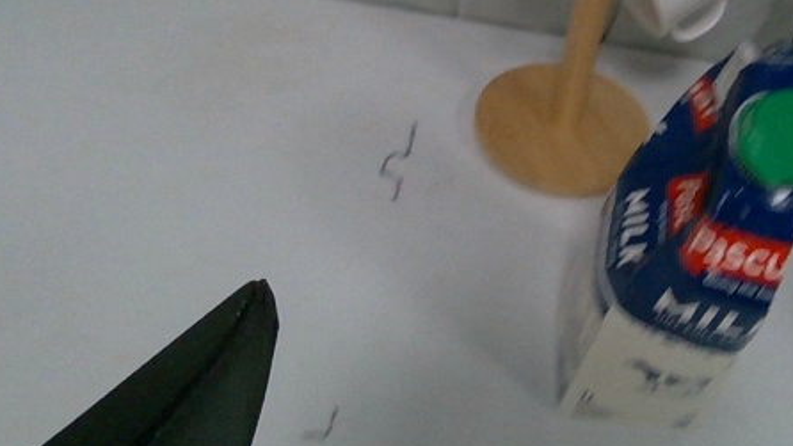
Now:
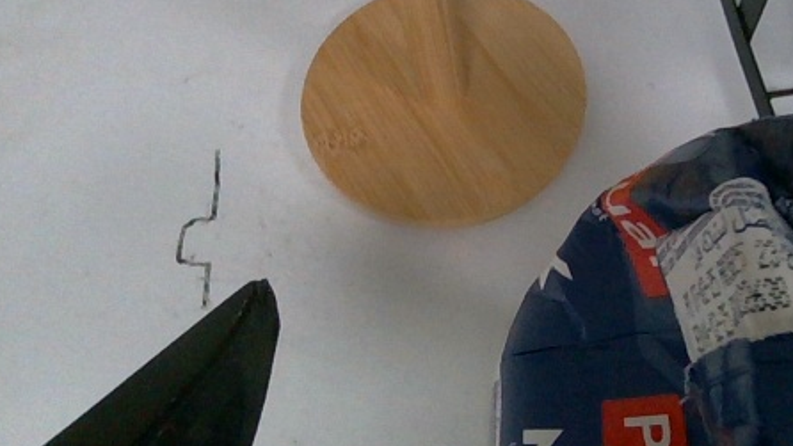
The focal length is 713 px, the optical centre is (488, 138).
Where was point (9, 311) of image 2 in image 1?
[274, 174]
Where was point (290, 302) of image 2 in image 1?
[449, 209]
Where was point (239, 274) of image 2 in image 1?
[418, 188]
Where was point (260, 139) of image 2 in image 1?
[442, 123]
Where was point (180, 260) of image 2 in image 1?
[382, 173]
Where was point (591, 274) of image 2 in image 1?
[675, 129]
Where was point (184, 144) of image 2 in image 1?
[394, 114]
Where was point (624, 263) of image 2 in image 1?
[691, 123]
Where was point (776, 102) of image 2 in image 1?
hidden
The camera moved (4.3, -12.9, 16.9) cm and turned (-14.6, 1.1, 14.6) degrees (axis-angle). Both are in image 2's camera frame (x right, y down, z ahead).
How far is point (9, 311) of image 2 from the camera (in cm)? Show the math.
In image 1: (274, 174)
Lens distortion: small
Without the rotation = (274, 174) rotated by (14.6, -1.1, -14.6) degrees = (250, 48)
Parallax in y = 48 - 311 = -263 px
Pixels from centre = 48 - 138 = -90 px
Depth = (focal length · move down - pixels from centre · move ahead) / parallax = (713 · (-12.9) - (-90) · 16.9) / (-263) = (-9197.7 - (-1521)) / (-263) = -7676.7 / (-263) = 29.2 cm
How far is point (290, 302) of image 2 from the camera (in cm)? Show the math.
In image 1: (449, 209)
Lens distortion: small
Without the rotation = (449, 209) rotated by (14.6, -1.1, -14.6) degrees = (431, 38)
Parallax in y = 38 - 302 = -264 px
Pixels from centre = 38 - 138 = -100 px
Depth = (focal length · move down - pixels from centre · move ahead) / parallax = (713 · (-12.9) - (-100) · 16.9) / (-264) = (-9197.7 - (-1690)) / (-264) = -7507.7 / (-264) = 28.4 cm
